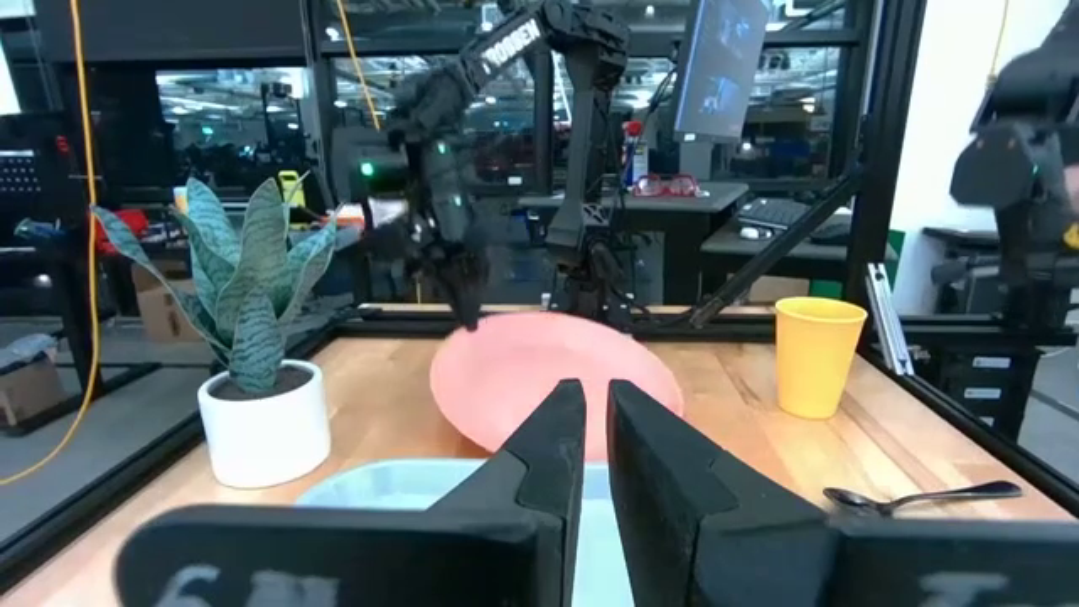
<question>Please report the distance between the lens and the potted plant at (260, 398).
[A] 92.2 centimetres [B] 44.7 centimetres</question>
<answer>B</answer>
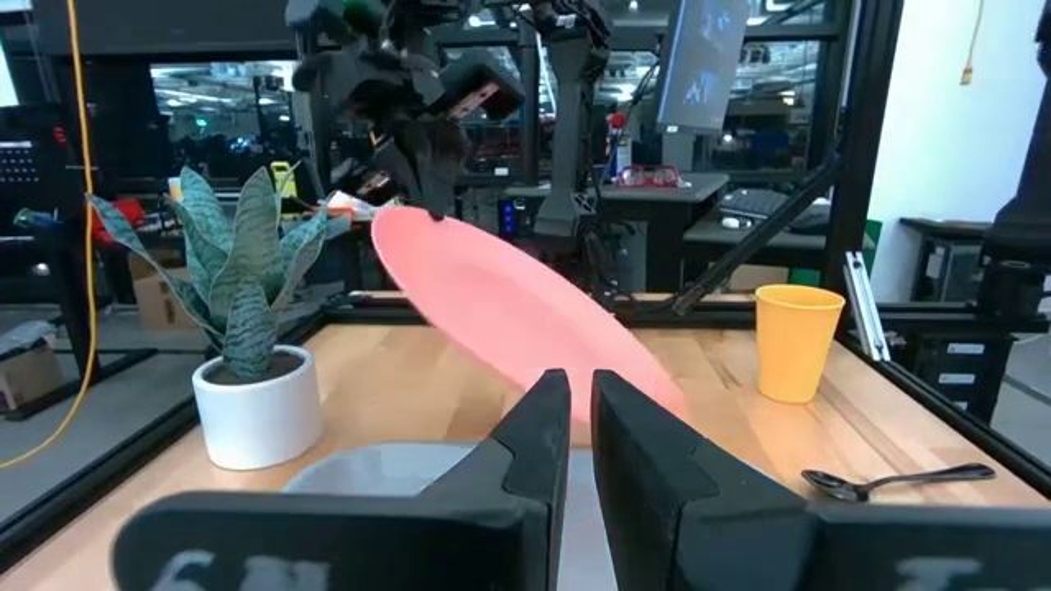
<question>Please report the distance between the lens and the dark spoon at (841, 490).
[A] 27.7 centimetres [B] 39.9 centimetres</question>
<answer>B</answer>
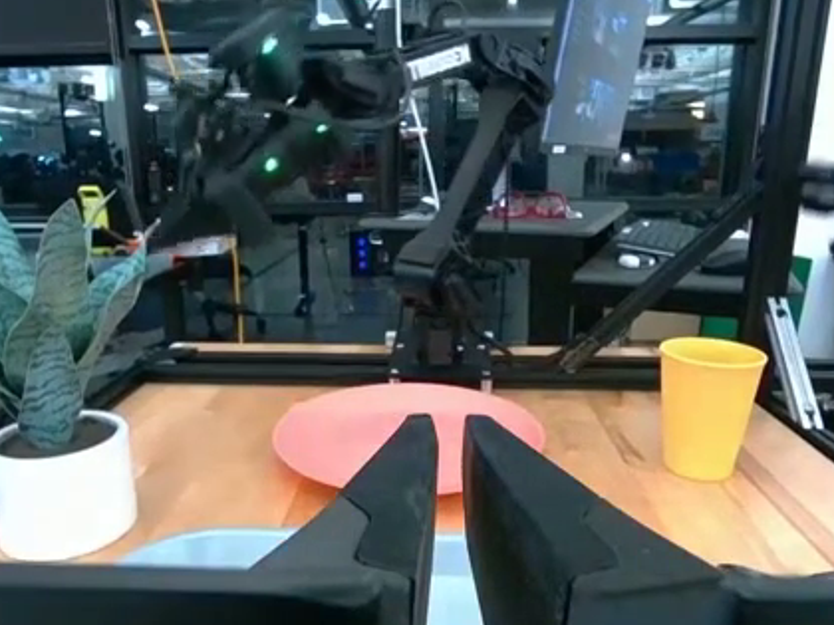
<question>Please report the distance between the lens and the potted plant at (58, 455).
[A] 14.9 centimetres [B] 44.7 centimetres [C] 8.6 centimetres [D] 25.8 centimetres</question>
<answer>B</answer>
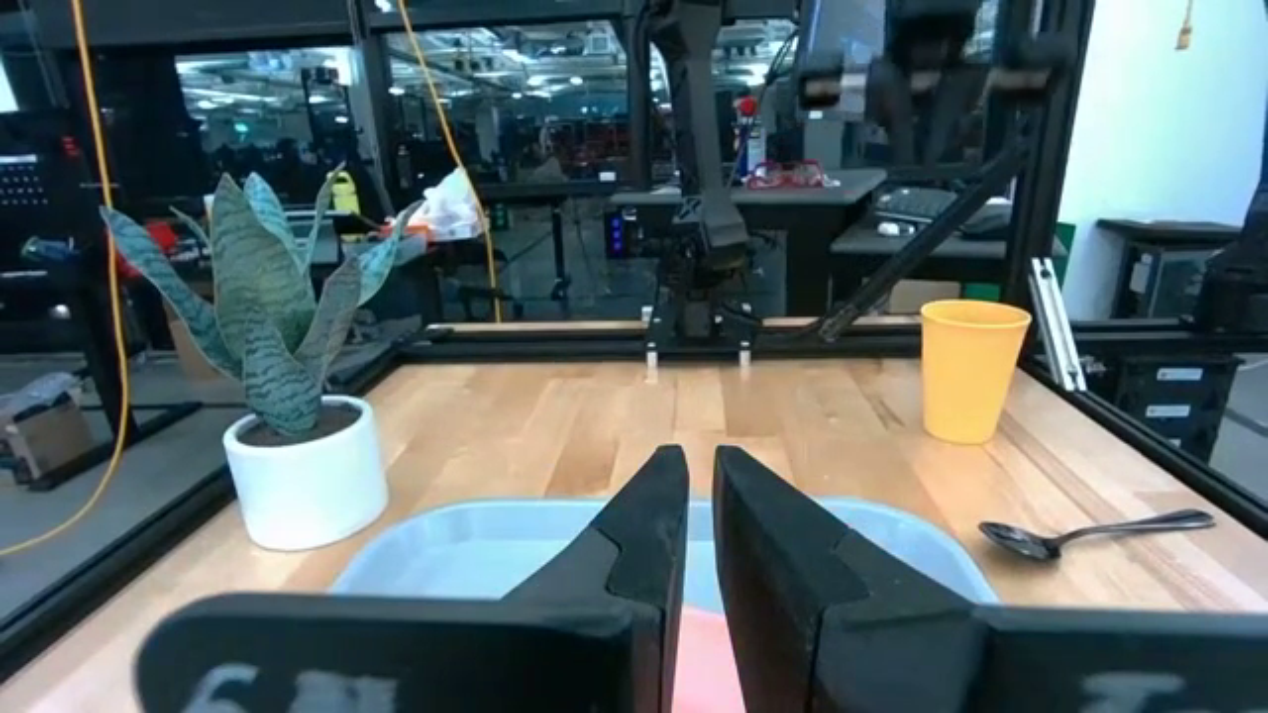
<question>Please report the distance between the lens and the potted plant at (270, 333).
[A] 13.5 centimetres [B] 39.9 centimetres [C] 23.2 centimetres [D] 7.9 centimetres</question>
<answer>B</answer>
